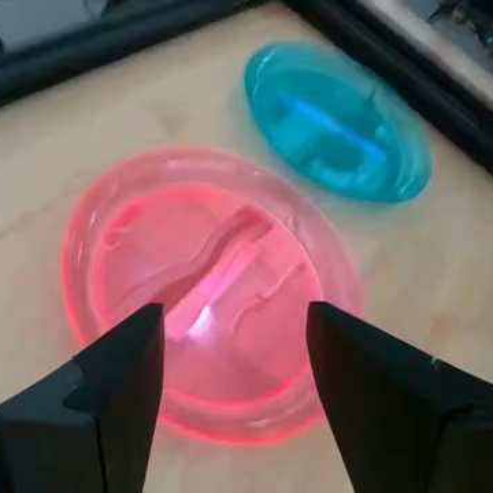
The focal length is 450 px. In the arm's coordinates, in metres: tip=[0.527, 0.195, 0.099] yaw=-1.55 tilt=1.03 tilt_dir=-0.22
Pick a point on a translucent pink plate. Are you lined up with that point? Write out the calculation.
Translucent pink plate: pixel (210, 296)
Going straight down, the gripper lands at: (136, 423)
Gap right in the image ≈ 0.030 m
Gap up in the image ≈ 0.062 m
Image right, in the arm's axes = (cos(yaw), sin(yaw)) = (cos(-1.55), sin(-1.55)) = (0.021, -1.000)
Image up, in the arm's axes = (-sin(yaw), cos(yaw)) = (1.000, 0.021)
Move = gap right · image right + gap up · image up = 0.030 · (0.021, -1.000) + 0.062 · (1.000, 0.021) = (0.063, -0.029) m
New position = tip + move = (0.527, 0.195) + (0.063, -0.029) = (0.590, 0.166) m
Distance to move = √(0.063² + (-0.029)²) = 0.069 m
Lined up (within 0.02 m)? 0.069 ≥ 0.02, so no
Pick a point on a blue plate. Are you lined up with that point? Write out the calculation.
Blue plate: pixel (337, 122)
Going straight down, the gripper lands at: (136, 423)
Gap right in the image ≈ 0.134 m
Gap up in the image ≈ 0.230 m
Image right, in the arm's axes = (cos(yaw), sin(yaw)) = (cos(-1.55), sin(-1.55)) = (0.021, -1.000)
Image up, in the arm's axes = (-sin(yaw), cos(yaw)) = (1.000, 0.021)
Move = gap right · image right + gap up · image up = 0.134 · (0.021, -1.000) + 0.230 · (1.000, 0.021) = (0.233, -0.129) m
New position = tip + move = (0.527, 0.195) + (0.233, -0.129) = (0.760, 0.066) m
Distance to move = √(0.233² + (-0.129)²) = 0.266 m
Lined up (within 0.02 m)? 0.266 ≥ 0.02, so no
